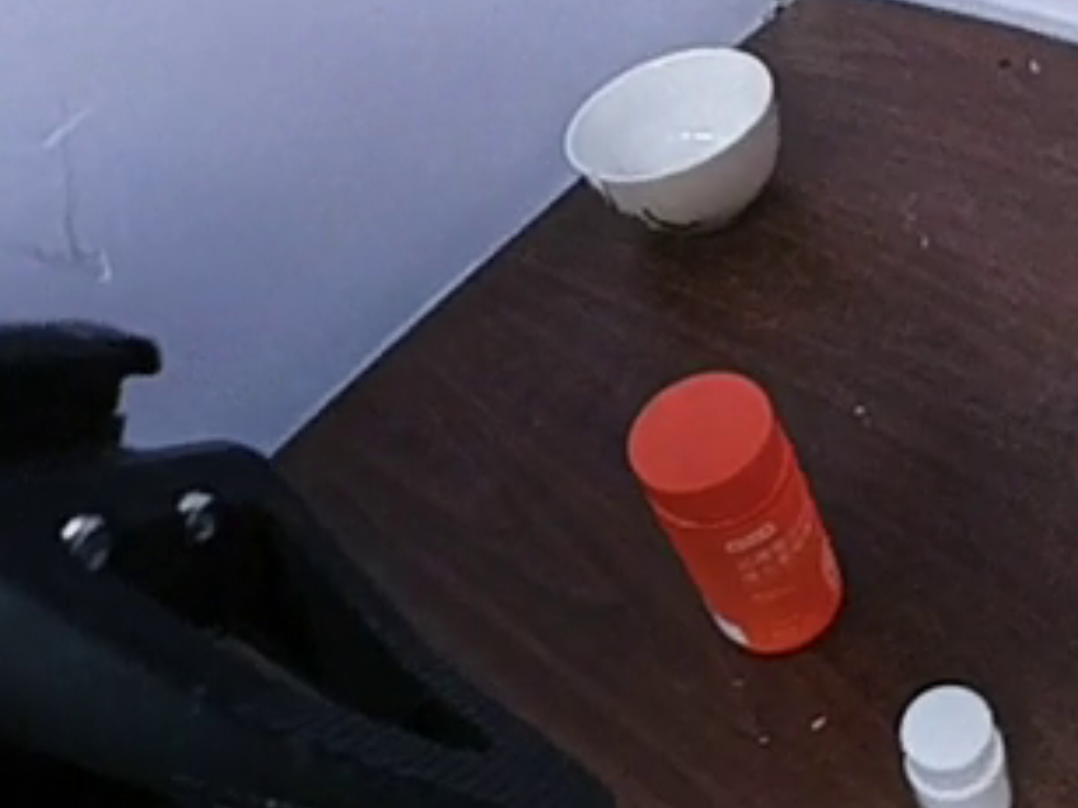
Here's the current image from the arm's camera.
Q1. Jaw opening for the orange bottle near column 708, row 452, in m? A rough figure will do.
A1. About 0.05 metres across.

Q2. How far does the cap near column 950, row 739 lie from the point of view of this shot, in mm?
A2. About 335 millimetres from the camera.

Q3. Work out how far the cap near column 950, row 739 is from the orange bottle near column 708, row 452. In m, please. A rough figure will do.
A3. Around 0.12 metres, point to point.

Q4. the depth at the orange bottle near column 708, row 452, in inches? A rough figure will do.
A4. Somewhere near 15 inches.

